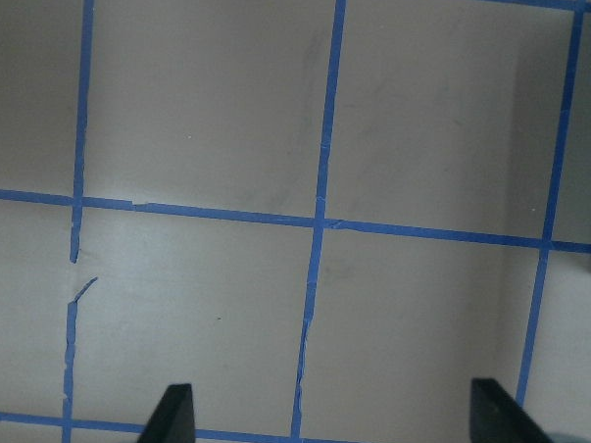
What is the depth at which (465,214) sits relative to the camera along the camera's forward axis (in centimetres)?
46.7

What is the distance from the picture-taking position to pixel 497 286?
476 mm

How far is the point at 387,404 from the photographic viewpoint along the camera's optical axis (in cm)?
49.0

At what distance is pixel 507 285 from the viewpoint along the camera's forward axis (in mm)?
476

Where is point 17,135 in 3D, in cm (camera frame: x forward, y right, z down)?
(45.2, -27.7, -8.6)

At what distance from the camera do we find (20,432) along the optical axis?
1.605ft

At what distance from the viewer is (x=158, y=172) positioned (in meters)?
0.46

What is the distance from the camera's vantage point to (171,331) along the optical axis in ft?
1.57

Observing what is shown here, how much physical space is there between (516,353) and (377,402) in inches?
6.22

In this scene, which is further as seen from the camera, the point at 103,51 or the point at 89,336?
the point at 89,336

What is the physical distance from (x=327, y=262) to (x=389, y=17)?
0.825ft

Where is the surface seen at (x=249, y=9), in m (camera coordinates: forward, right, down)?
(0.442, -0.045, -0.207)

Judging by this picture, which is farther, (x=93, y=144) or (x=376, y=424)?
(x=376, y=424)

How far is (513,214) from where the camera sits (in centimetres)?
46.8

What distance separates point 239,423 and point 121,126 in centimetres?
33.6

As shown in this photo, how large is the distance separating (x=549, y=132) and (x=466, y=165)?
0.09 metres

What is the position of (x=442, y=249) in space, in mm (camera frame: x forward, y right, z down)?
(471, 153, 29)

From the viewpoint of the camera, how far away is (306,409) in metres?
0.49

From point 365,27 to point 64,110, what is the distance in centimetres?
30.8

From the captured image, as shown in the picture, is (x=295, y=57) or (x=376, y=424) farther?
(x=376, y=424)

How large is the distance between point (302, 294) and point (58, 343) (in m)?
0.26
